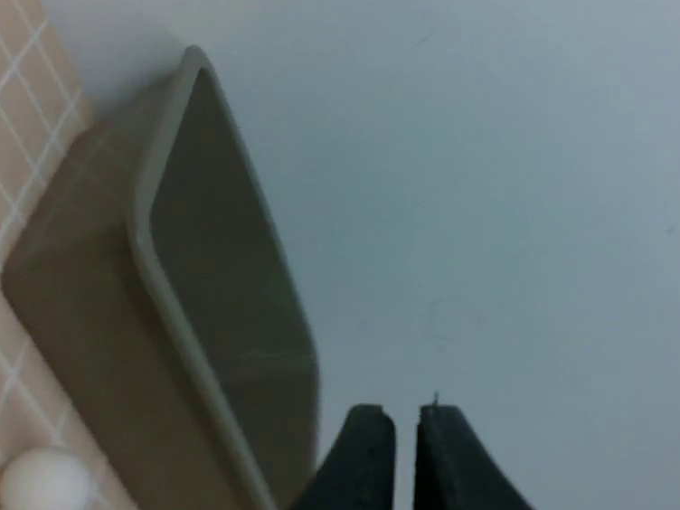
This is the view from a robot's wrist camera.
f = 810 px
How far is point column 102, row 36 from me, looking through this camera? It's roughly 559 millimetres from the lens.
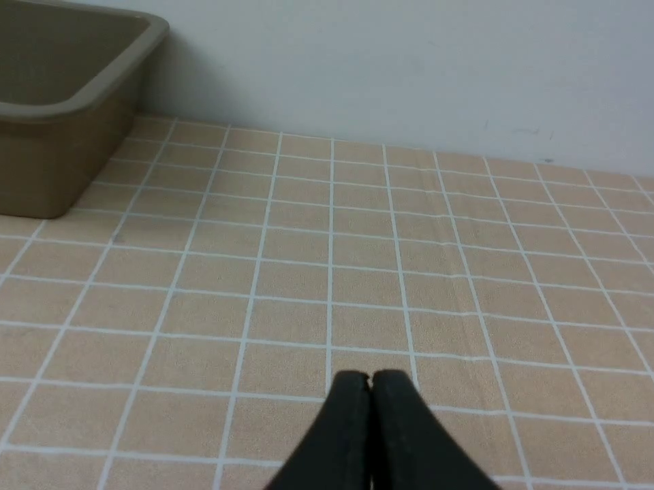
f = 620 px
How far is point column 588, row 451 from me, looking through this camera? It's roughly 340 millimetres from the lens.
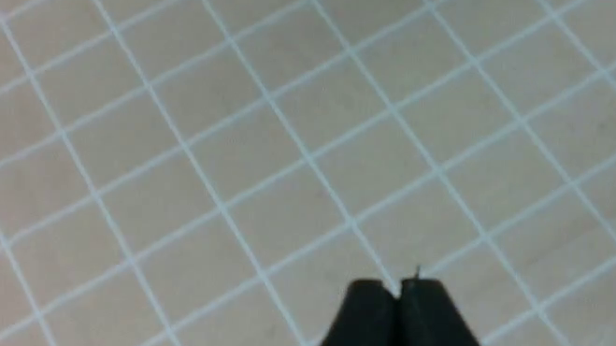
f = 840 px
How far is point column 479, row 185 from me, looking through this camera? It's roughly 388 millimetres from the lens.
